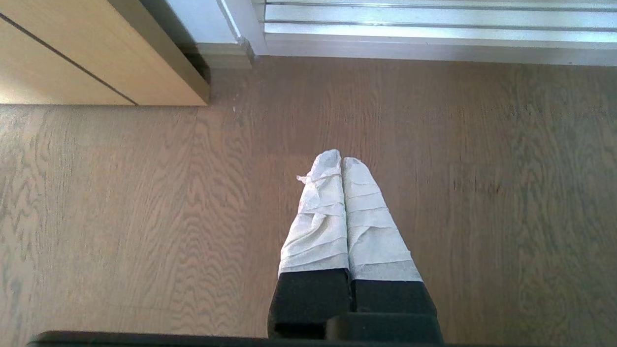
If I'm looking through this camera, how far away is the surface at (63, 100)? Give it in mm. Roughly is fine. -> approximately 638 millimeters
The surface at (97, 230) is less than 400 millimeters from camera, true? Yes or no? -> no
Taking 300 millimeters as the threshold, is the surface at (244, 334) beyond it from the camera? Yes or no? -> yes
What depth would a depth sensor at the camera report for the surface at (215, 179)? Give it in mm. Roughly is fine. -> approximately 624 millimeters
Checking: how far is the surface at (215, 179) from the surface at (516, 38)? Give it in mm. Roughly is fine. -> approximately 618 millimeters
